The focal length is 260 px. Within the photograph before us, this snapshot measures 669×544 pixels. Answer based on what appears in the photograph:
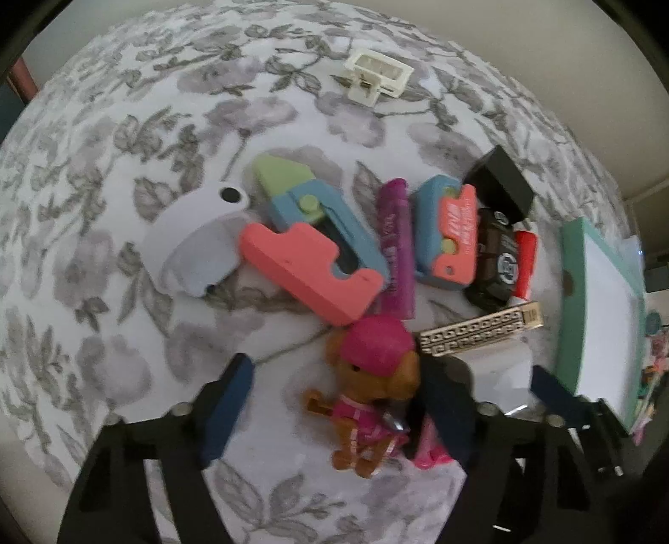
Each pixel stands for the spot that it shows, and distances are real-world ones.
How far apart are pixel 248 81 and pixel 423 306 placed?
218 millimetres

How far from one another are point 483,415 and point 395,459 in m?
0.084

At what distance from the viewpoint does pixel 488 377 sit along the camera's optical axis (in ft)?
0.320

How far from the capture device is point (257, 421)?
0.382 feet

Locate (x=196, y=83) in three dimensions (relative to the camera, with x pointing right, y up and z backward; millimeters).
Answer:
(-117, 165, -158)

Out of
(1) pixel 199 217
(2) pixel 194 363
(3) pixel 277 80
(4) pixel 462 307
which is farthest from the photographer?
(3) pixel 277 80

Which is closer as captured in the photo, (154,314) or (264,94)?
(154,314)

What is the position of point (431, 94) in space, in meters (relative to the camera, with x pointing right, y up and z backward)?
(0.092, 0.169, -0.194)

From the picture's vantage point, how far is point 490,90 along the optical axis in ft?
0.736

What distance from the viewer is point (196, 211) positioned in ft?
0.310

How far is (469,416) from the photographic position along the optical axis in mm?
68

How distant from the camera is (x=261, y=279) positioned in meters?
0.135

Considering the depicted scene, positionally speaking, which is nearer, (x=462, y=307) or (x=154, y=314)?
(x=154, y=314)

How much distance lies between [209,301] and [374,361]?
8.9 centimetres

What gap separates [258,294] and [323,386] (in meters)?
0.059

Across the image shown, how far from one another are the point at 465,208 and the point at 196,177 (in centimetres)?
16.9

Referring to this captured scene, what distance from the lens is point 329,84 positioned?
0.177 m

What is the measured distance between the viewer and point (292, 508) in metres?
0.105

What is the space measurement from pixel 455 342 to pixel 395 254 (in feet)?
0.183

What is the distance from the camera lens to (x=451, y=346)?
0.121 metres

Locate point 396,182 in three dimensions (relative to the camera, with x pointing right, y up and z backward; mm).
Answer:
(36, 52, -143)

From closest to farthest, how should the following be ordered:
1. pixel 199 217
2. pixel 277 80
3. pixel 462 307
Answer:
pixel 199 217
pixel 462 307
pixel 277 80

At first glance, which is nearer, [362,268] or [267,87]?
[362,268]
